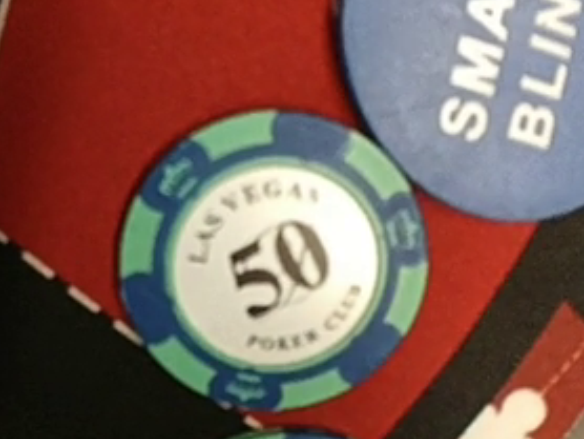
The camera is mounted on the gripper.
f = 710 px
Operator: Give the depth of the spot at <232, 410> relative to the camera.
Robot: 0.097 metres
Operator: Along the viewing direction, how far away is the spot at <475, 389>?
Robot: 0.100 metres
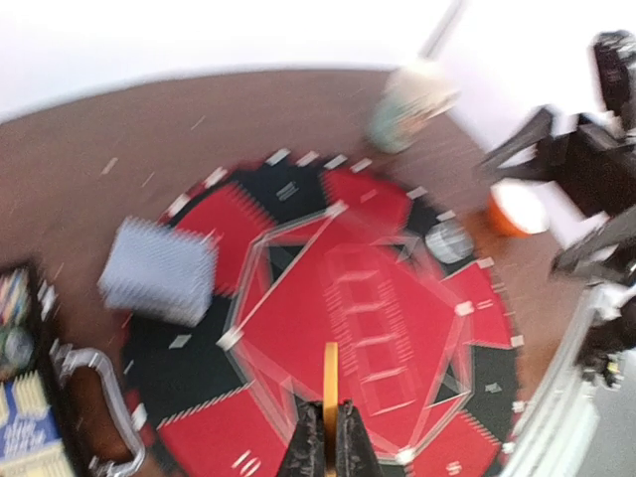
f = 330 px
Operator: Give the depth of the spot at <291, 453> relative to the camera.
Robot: 0.066 metres
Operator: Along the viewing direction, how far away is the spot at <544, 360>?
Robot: 0.419 metres
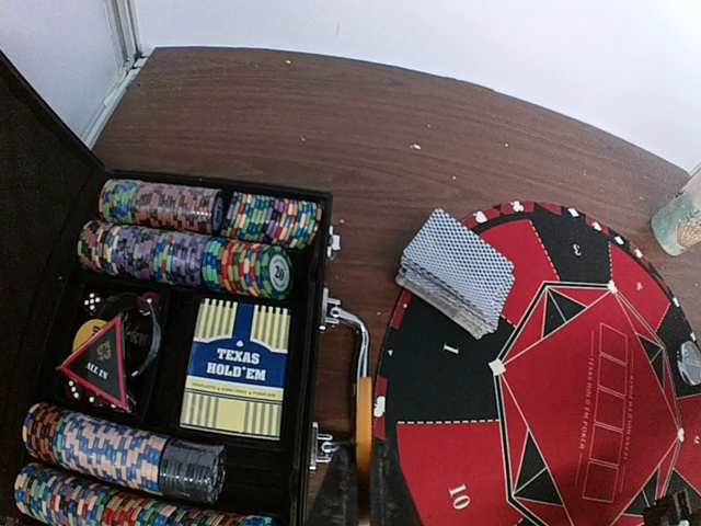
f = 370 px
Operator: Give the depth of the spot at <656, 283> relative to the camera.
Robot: 0.394 metres
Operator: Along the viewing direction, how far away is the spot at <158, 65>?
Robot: 0.393 metres
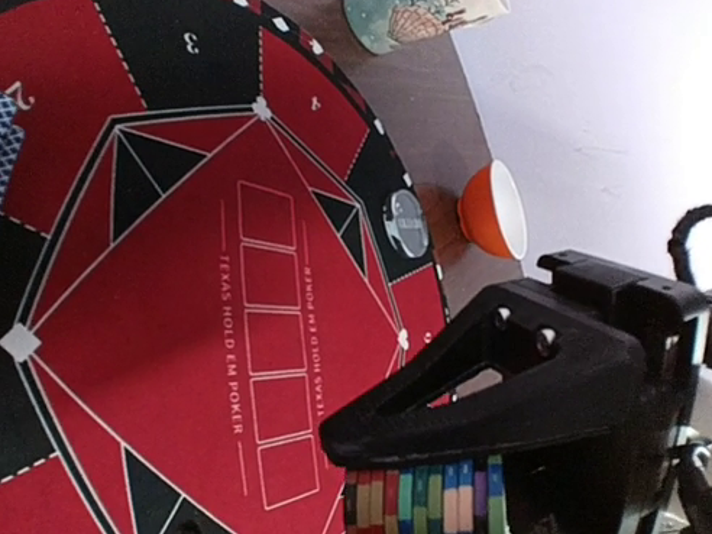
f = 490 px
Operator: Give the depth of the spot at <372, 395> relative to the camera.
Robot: 0.132 metres
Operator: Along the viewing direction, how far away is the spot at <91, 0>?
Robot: 0.204 metres
